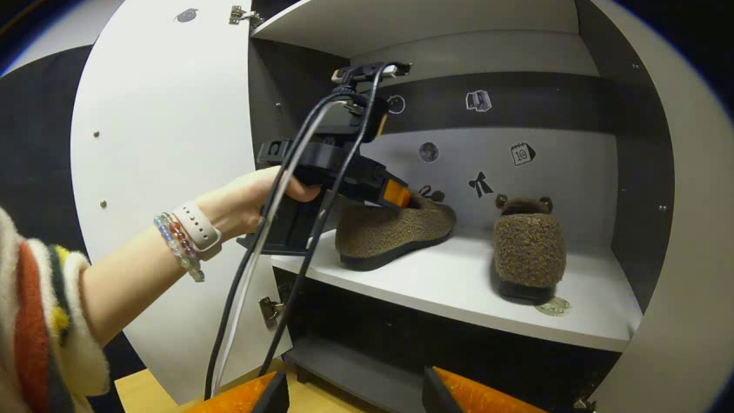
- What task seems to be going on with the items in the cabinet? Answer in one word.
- Organizing
- Please report the distance between the lens and the surface at <480, 147>. Give it in mm.
- 451mm
- From the camera, how far is the surface at <570, 311>? Give it in mm.
- 180mm
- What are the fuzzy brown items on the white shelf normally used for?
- Wearing on the feet
- Which is the more distant of the white cabinet door @ <165, 186> and the surface at <316, 373>?
- the surface at <316, 373>
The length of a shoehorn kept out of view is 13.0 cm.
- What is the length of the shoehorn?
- 13.0 cm
- Quick one: depth of the surface at <388, 254>? Give it in mm.
- 333mm
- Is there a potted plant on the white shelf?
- No, there is no potted plant on the shelf.
